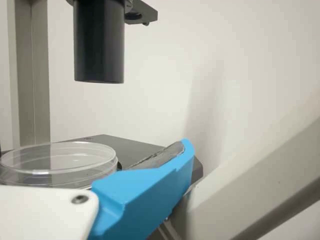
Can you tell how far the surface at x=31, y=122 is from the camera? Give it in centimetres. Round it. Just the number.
29
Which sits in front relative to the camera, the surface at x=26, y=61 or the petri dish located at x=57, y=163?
petri dish located at x=57, y=163
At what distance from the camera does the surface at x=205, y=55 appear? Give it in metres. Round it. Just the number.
0.33
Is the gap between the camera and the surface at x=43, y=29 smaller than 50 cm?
yes
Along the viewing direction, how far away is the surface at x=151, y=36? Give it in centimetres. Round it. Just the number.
39
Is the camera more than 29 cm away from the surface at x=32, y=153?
no
